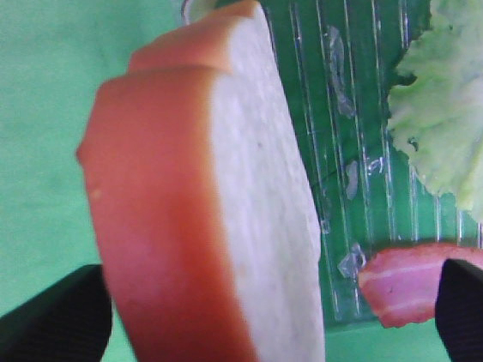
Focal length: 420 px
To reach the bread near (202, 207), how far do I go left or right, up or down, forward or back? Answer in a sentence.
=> Along the gripper's own axes, the bread near (202, 207) is offset from the fingertips by 0.4 inches left, 1.9 inches up and 1.8 inches back.
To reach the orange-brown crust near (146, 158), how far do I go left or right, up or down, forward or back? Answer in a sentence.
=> Along the gripper's own axes, the orange-brown crust near (146, 158) is offset from the fingertips by 0.7 inches left, 2.1 inches up and 1.7 inches back.
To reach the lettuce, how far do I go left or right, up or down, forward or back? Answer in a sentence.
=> Along the gripper's own axes, the lettuce is offset from the fingertips by 3.5 inches right, 1.1 inches up and 3.4 inches forward.
